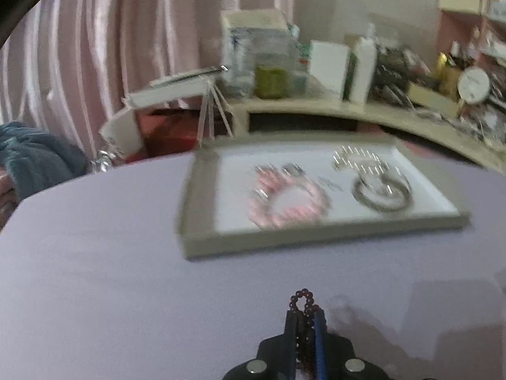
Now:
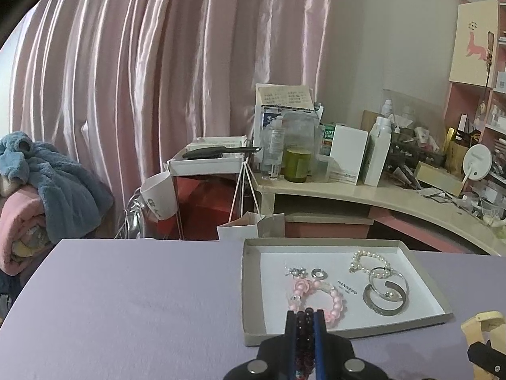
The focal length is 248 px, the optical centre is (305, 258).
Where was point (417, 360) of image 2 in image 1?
[435, 273]
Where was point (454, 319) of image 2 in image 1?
[473, 228]
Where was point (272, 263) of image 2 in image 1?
[233, 163]
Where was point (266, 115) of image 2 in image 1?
[235, 38]
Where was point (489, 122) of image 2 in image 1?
[485, 47]
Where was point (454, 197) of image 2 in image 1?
[451, 119]
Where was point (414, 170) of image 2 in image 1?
[406, 91]
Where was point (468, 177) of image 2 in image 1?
[465, 100]
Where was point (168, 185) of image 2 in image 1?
[128, 121]
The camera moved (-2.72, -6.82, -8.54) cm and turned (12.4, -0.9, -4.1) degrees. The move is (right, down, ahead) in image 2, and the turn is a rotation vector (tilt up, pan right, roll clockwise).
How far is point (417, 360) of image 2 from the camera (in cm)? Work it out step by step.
Same point in image 1: (435, 273)
Lens distortion: too large to triangulate
Depth ≈ 27.8 cm
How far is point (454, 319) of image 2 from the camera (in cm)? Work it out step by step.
Same point in image 1: (473, 228)
Lens distortion: too large to triangulate
Depth ≈ 34.3 cm
